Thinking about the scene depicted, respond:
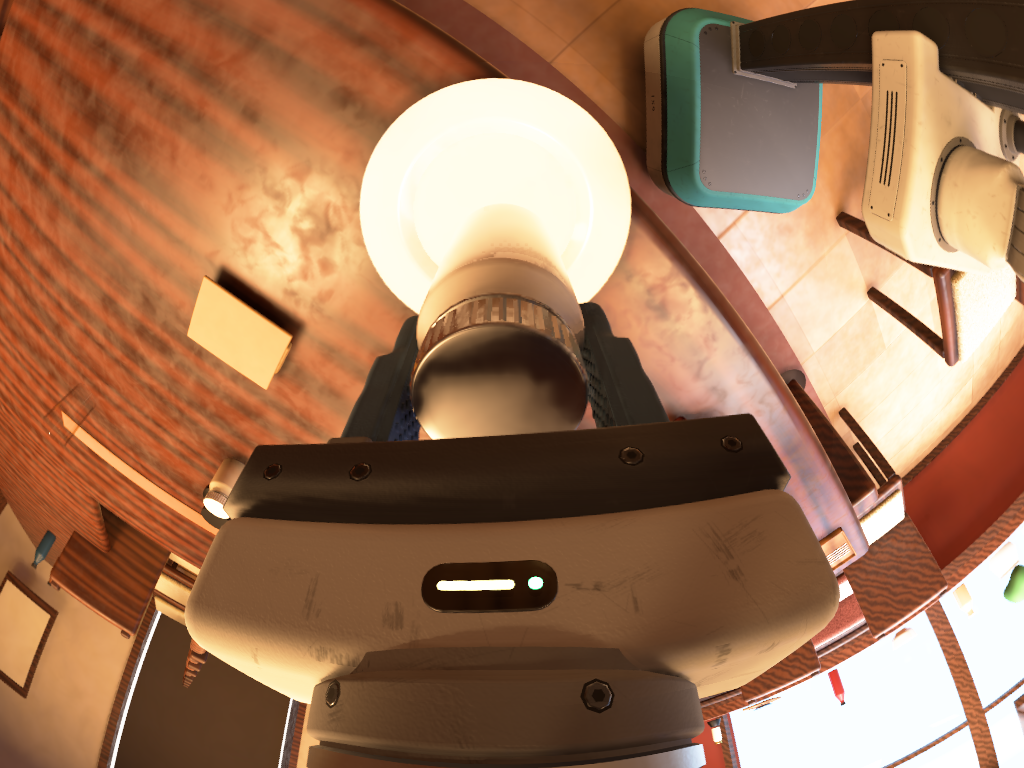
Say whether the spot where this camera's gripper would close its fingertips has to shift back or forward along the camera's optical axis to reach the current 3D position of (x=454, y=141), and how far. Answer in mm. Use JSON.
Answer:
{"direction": "forward", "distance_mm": 164}

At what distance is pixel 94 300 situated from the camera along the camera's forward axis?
0.386 m

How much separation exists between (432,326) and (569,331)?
3.8 cm

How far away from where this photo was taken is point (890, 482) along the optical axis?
1.170 meters

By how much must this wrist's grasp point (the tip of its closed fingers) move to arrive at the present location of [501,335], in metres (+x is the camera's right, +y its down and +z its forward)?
(0.001, 0.010, -0.067)

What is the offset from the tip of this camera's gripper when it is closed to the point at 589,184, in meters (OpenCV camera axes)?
(0.075, -0.163, 0.182)

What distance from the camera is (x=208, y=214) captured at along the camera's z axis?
34.8 cm

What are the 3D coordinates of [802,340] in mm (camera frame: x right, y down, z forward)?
(1144, -171, 1333)

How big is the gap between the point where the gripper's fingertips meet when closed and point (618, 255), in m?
0.267

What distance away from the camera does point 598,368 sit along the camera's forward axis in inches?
4.65

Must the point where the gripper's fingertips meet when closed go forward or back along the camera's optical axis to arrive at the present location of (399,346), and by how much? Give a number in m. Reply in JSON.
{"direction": "back", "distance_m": 0.025}

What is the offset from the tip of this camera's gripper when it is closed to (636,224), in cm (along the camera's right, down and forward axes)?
(12.9, -14.0, 21.9)

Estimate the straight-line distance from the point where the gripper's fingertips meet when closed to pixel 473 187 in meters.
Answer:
0.254

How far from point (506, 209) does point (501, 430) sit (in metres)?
0.116

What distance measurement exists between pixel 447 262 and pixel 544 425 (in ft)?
0.219

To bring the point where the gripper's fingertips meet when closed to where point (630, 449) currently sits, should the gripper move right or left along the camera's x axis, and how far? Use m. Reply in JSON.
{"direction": "right", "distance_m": 0.025}

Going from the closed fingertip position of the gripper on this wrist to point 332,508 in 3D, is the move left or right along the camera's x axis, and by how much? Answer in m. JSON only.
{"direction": "left", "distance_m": 0.028}

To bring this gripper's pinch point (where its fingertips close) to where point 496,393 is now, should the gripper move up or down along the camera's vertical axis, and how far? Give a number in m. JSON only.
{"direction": "down", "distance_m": 0.024}

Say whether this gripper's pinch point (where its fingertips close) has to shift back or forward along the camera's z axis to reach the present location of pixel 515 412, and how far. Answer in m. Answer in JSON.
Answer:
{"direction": "back", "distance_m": 0.054}

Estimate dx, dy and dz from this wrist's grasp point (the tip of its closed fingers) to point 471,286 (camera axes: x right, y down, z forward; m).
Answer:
(-0.008, -0.006, -0.047)
